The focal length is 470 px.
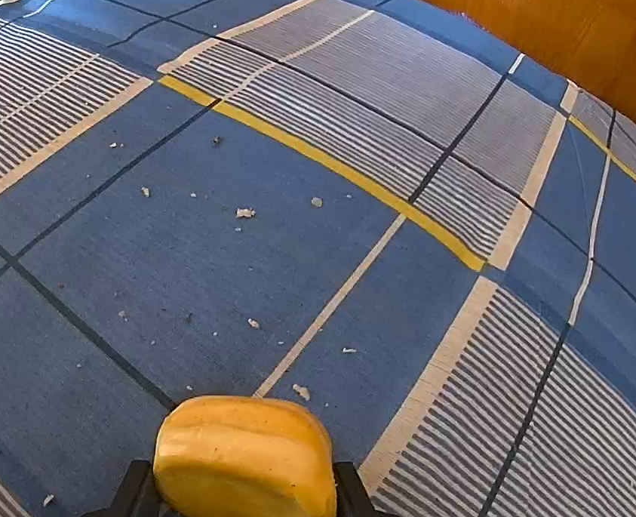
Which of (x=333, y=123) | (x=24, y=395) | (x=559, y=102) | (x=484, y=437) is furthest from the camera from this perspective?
(x=559, y=102)

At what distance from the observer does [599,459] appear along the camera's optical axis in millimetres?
134

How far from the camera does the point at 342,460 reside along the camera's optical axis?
119 mm

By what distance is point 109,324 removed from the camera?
12.9 centimetres

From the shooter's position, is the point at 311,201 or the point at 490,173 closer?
the point at 311,201

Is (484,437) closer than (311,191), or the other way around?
(484,437)

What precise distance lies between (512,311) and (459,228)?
0.038 m

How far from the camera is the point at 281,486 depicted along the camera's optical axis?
89mm

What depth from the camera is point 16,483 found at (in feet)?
0.313

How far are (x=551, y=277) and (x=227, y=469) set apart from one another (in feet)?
0.480

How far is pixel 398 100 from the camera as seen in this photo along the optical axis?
8.56 inches

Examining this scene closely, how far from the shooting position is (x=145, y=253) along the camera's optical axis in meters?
0.146

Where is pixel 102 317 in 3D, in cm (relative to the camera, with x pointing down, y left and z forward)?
(1.7, 6.5, 13.0)

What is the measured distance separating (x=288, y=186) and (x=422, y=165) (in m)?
0.060

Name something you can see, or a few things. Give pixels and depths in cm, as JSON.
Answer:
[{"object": "blue plaid counter", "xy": [327, 201], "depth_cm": 17.2}, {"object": "blue plaid cotton tablecloth", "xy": [221, 246], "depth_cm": 15.2}]

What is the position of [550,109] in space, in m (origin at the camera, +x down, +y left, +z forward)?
(-0.095, -0.142, 0.248)

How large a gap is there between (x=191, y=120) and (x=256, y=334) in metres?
0.102

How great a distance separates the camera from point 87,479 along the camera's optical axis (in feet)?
0.332
